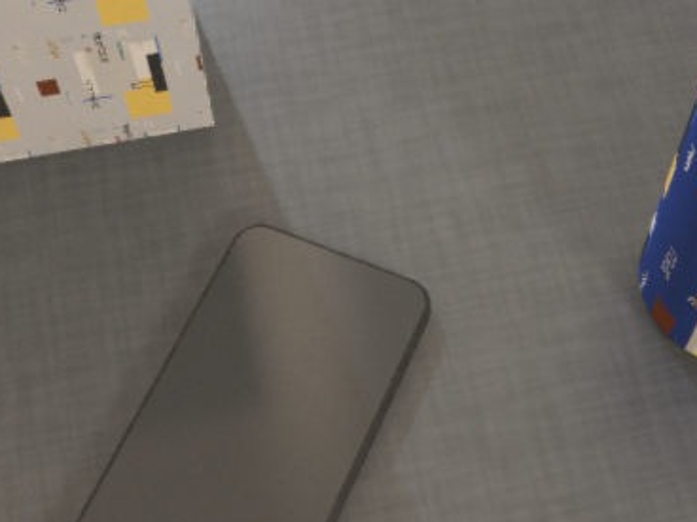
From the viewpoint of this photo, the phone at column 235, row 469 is 0.41 m away.
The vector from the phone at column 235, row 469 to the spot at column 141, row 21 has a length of 0.14 m.
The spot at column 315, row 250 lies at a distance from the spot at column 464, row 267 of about 0.05 m.
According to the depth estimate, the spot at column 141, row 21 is 0.42 m from the camera.
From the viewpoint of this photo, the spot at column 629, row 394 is 0.43 m away.
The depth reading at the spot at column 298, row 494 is 0.41 m.
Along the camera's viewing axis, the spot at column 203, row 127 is 0.48 m out.
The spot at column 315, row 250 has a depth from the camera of 0.45 m.
